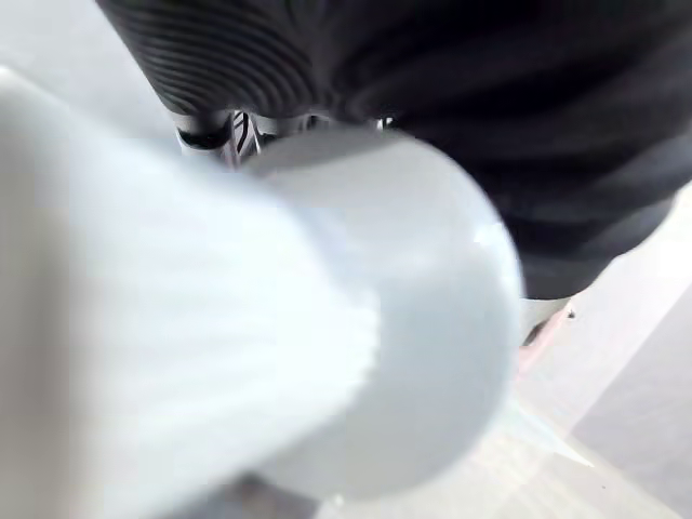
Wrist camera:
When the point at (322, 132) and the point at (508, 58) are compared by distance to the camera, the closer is the point at (508, 58).
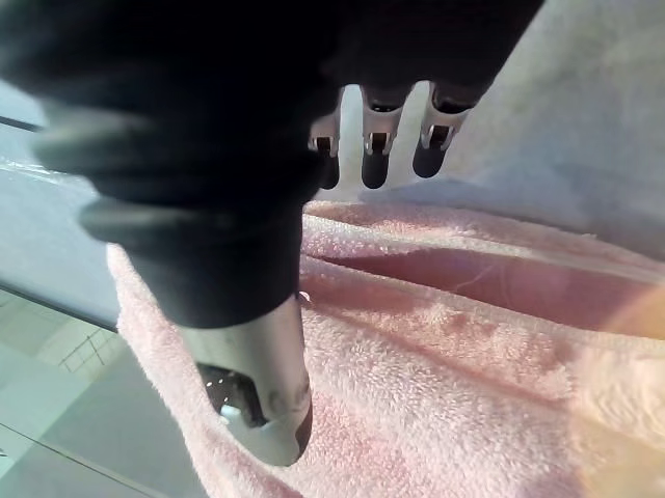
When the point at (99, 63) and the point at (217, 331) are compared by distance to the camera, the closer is the point at (99, 63).
